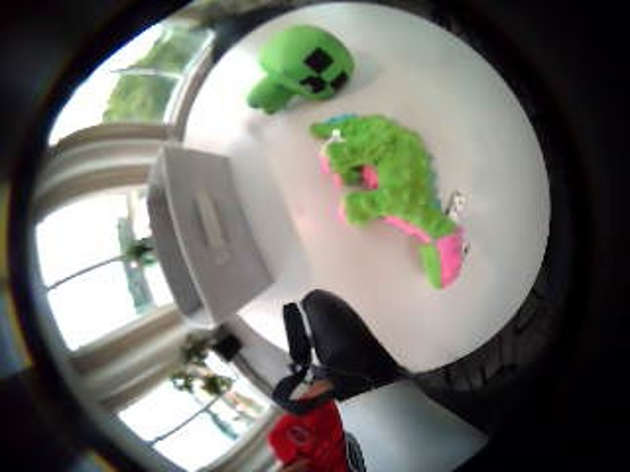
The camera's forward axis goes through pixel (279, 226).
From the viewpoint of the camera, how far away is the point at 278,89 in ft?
0.560
